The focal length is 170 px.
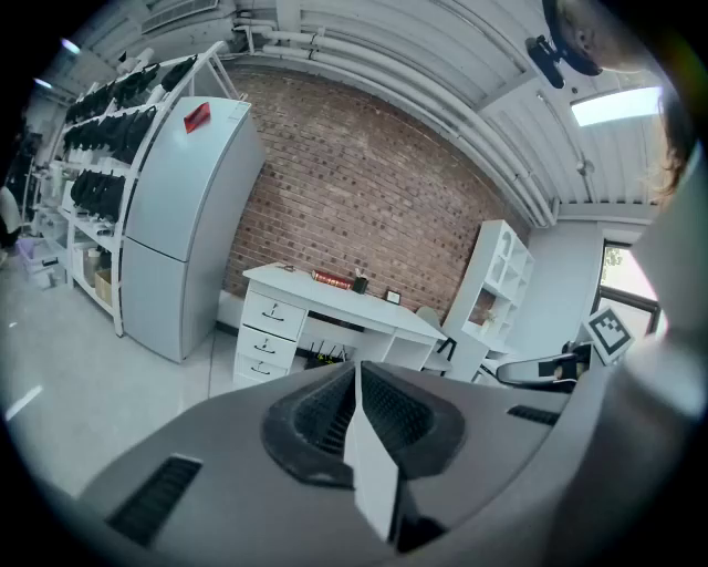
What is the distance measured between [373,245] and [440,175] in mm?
997

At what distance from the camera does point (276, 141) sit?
103.4cm

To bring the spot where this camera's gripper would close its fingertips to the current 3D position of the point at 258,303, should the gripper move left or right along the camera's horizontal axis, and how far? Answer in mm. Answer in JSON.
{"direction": "left", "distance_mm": 476}

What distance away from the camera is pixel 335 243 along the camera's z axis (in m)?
1.301

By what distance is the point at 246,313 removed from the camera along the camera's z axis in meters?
0.750

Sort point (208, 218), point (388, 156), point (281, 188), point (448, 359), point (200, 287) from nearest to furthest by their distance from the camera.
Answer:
point (208, 218), point (200, 287), point (281, 188), point (388, 156), point (448, 359)

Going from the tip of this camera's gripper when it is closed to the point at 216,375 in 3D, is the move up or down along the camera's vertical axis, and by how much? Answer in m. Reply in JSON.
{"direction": "down", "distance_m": 0.541}

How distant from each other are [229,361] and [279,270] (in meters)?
0.761

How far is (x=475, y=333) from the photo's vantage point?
5.270 ft

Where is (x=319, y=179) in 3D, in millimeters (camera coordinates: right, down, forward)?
(-270, -796, 1173)

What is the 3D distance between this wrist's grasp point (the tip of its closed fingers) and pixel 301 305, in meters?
0.712

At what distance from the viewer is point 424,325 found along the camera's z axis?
1.107 metres

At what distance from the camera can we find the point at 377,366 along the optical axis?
9.7 cm

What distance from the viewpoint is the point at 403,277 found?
1.477 meters

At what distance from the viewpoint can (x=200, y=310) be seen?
0.872 m

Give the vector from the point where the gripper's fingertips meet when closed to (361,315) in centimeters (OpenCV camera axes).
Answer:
(2.9, 11.3, 70.5)

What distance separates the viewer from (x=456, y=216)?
1.469m

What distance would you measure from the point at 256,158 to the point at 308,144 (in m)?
0.457

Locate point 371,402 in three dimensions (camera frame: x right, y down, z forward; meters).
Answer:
(0.011, 0.078, 0.094)

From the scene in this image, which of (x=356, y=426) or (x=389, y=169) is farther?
(x=389, y=169)

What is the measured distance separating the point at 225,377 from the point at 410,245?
1.738 metres

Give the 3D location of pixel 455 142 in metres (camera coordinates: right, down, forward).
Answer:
(1.061, -1.458, 1.278)

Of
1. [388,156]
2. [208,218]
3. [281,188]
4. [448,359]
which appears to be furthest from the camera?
[448,359]

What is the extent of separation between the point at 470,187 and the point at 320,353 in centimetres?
227.0

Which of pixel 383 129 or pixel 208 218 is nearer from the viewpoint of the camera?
pixel 208 218

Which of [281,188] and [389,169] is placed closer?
[281,188]

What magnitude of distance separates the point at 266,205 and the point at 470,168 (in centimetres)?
208.1
